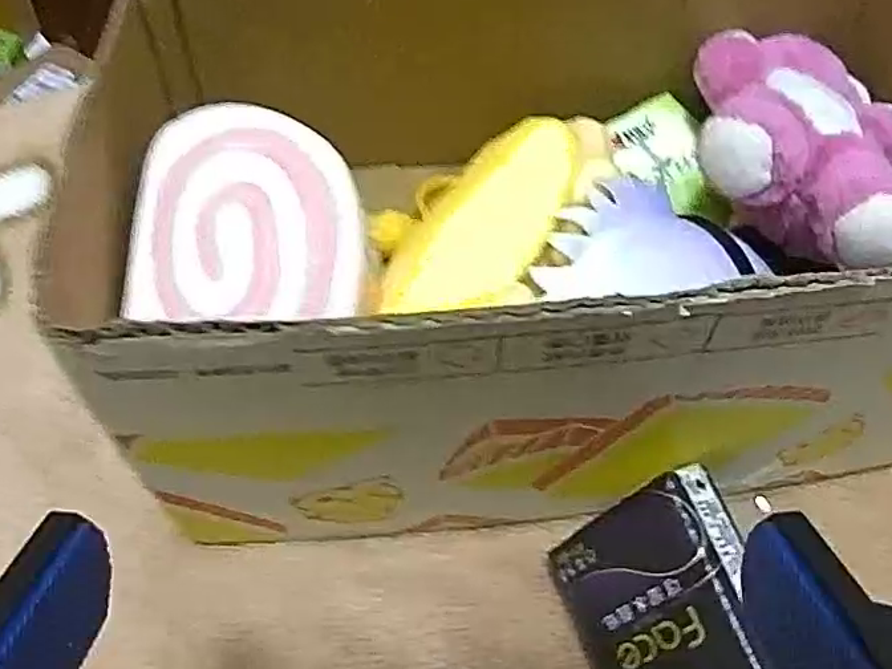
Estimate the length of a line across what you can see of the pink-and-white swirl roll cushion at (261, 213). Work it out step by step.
Real span: about 5.2 cm
Opposite edges: (134, 213), (363, 213)
Span in the image = 363 - 134 = 229 px
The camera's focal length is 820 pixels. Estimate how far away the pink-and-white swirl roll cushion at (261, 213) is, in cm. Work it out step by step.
Depth = focal length * real span / span in the image = 820 * 5.2 / 229 = 18.6 cm
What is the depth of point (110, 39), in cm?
17.9
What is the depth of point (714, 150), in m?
0.189
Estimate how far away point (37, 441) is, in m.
0.233
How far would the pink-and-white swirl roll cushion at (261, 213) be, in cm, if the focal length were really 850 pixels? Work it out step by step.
Depth = focal length * real span / span in the image = 850 * 5.2 / 229 = 19.3 cm
